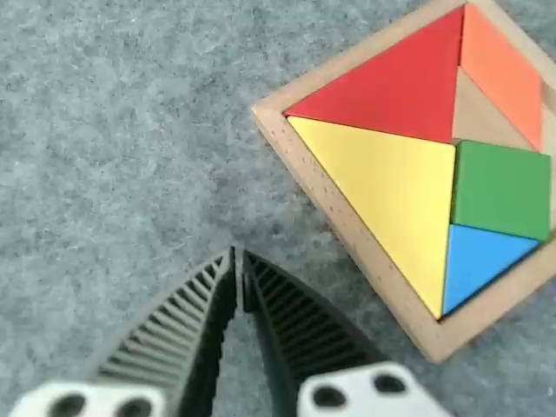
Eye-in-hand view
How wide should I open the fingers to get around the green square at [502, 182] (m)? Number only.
0.036
